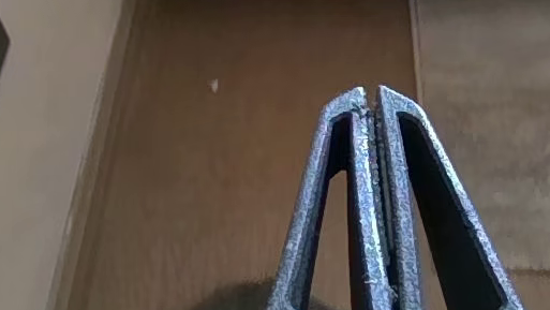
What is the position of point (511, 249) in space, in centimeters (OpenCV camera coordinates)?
(28.1, 11.3, 81.9)

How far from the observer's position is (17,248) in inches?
25.38

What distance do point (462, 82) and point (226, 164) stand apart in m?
0.348

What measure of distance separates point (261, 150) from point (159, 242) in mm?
179

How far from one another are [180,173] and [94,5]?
0.231 m

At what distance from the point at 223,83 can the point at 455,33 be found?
0.346 meters

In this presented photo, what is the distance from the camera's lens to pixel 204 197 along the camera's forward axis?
0.882 metres

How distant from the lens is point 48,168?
71.9 cm

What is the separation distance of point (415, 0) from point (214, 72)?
327mm

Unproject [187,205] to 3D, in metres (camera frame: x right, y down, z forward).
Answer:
(-0.109, 0.063, 0.877)

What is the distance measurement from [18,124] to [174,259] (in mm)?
272

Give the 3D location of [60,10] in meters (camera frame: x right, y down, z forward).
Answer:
(-0.223, -0.150, 0.739)

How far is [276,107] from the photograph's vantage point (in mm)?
958

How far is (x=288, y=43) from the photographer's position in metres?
1.023

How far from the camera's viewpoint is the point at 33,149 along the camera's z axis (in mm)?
673

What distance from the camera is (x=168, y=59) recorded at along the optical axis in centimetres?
101.5

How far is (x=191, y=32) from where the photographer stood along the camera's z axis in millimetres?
1043

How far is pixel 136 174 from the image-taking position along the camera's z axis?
2.972 ft
